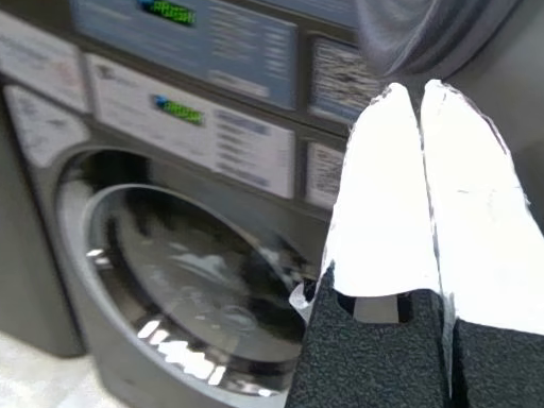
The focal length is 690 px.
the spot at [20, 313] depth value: 61.8 inches
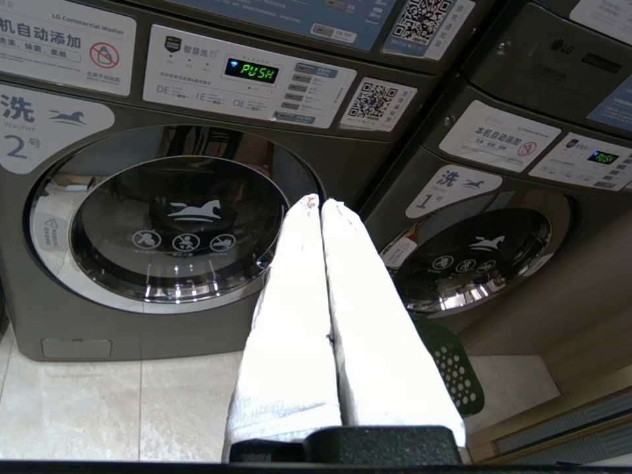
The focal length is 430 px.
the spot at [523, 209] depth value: 38.8 inches
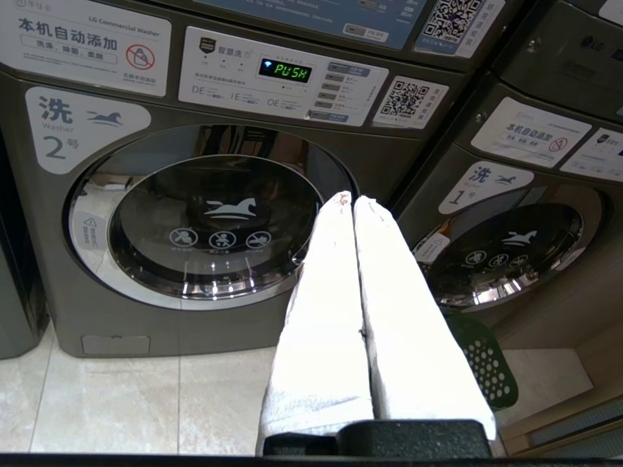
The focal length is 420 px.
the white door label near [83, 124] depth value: 22.6 inches
